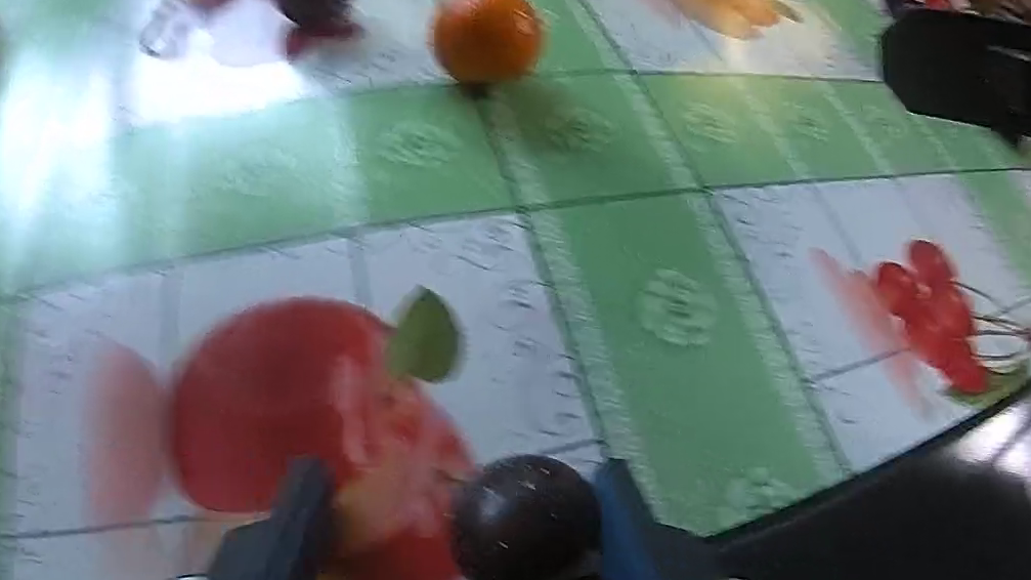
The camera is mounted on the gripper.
- With focus locked on the orange at pixel (486, 32), does the dark fruit at pixel (526, 518) sit in front of the focus or behind the focus?
- in front of the focus
- With image rows numbered from the top starting at zero, is the row number of the dark fruit at pixel (526, 518) larger than that of the orange at pixel (486, 32)?
- yes
- If I tell someone to run a cable straight from the camera to one object, which needs more cable, the dark fruit at pixel (526, 518) or the orange at pixel (486, 32)?
- the orange
